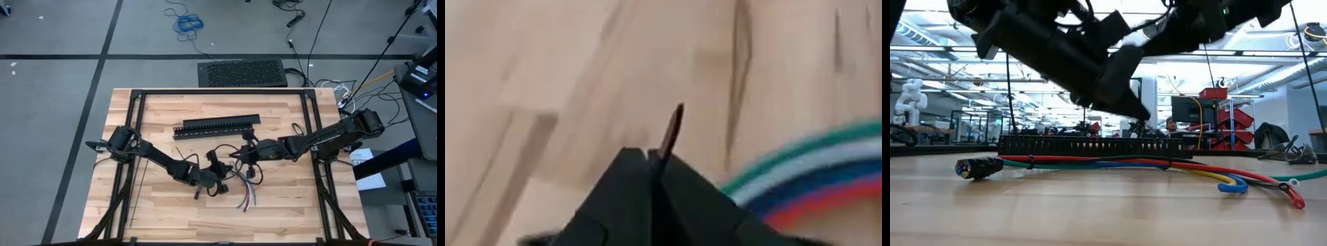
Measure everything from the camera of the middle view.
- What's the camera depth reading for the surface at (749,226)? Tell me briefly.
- Estimated at 0.073 m.
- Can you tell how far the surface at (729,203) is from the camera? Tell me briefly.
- 0.079 m from the camera.
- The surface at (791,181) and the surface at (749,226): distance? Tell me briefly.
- About 0.121 m, straight-line.
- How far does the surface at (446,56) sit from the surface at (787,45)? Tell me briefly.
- My estimate is 0.164 m.
